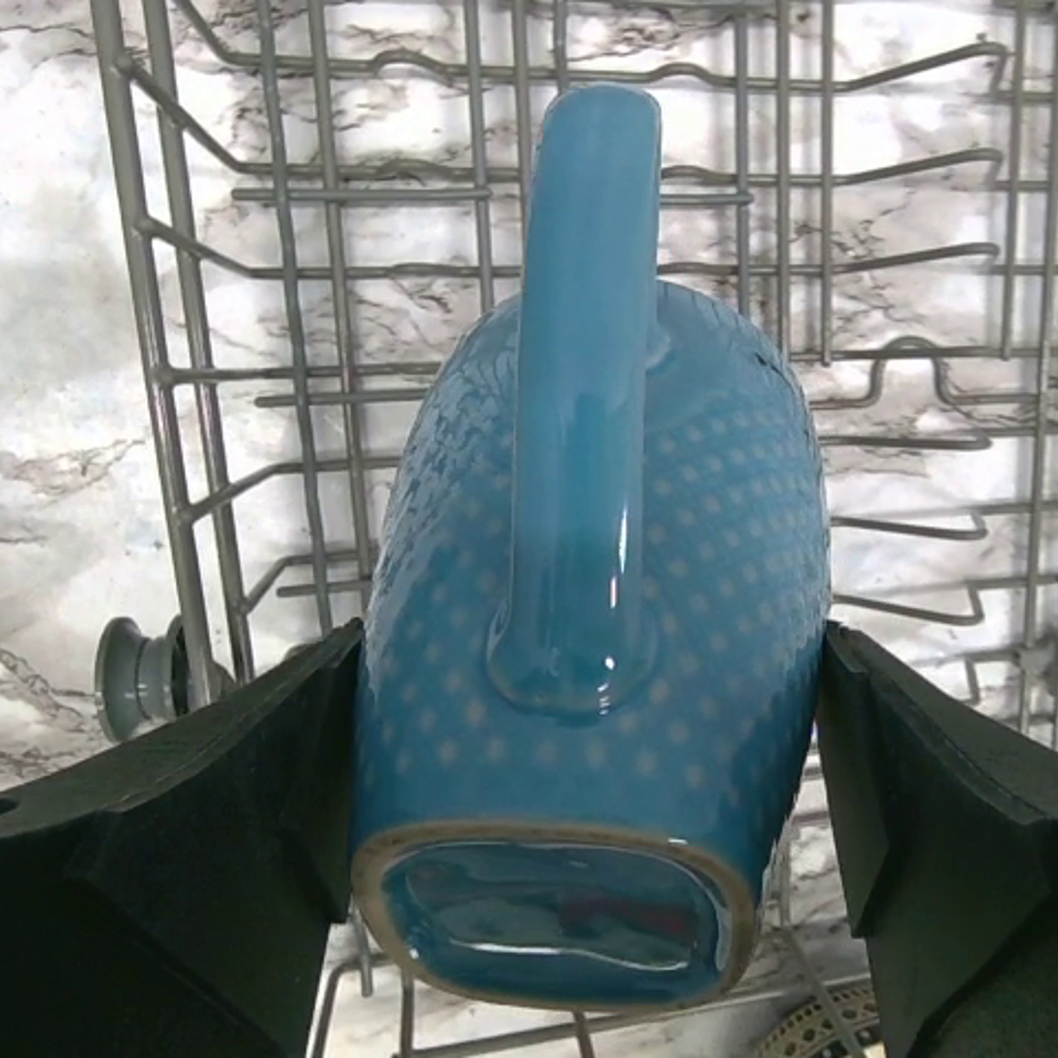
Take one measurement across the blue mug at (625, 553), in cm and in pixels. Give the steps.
True size ≈ 6.6 cm
Endpoints: (384, 521), (828, 580)
Size in the image = √((828 - 384)² + (580 - 521)²) = 448 px
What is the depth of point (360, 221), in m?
0.260
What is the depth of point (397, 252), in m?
0.263
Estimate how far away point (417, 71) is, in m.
0.256
